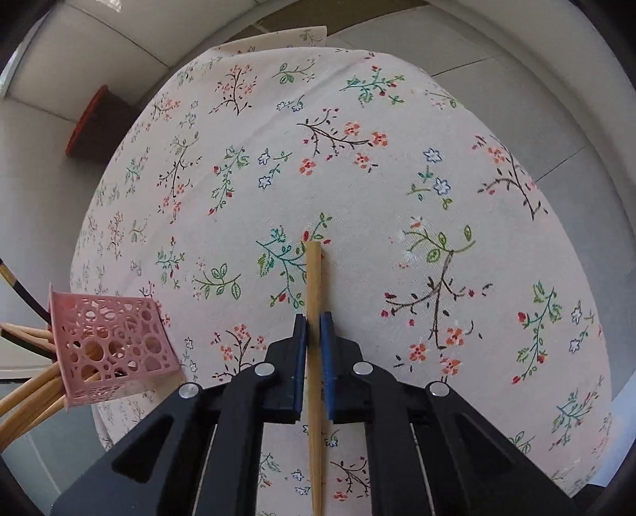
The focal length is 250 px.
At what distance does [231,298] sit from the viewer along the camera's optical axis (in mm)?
146

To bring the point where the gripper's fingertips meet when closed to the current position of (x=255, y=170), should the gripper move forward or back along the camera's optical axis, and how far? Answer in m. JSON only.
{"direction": "forward", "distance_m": 0.020}

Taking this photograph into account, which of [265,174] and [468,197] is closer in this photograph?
[468,197]

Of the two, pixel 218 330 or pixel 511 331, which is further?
pixel 218 330

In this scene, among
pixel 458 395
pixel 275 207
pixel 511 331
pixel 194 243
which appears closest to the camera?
pixel 458 395

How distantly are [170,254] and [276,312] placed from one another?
0.106 m

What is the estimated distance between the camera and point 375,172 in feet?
0.399

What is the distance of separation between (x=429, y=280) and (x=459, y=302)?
1.9 centimetres

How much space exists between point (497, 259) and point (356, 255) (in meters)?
0.074

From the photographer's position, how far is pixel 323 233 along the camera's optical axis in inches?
5.07

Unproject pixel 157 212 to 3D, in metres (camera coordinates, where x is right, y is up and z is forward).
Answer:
(-0.139, 0.044, 0.182)

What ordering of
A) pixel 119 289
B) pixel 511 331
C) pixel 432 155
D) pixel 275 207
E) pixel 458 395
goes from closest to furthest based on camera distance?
pixel 458 395 < pixel 511 331 < pixel 432 155 < pixel 275 207 < pixel 119 289

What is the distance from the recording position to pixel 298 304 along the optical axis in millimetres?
130

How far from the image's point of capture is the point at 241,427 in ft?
0.173

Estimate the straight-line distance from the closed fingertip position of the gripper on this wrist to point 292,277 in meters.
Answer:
0.031

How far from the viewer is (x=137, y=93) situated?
579 millimetres

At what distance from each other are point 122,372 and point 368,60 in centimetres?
27.7

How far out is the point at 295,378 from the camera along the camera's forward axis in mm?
77

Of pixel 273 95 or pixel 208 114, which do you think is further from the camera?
pixel 208 114

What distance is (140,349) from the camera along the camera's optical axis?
5.44 inches

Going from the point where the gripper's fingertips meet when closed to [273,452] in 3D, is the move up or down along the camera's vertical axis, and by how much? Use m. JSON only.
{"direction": "down", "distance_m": 0.092}

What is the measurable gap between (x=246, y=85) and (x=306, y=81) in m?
0.055

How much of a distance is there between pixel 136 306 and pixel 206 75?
22.4 cm

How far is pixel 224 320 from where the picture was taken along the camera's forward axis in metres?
0.147

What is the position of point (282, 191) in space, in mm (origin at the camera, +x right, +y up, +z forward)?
(-19, 42, 140)

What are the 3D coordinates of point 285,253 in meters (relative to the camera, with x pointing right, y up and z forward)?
(-0.016, 0.005, 0.136)

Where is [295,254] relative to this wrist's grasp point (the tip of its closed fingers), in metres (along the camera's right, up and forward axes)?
(-0.011, 0.041, 0.004)
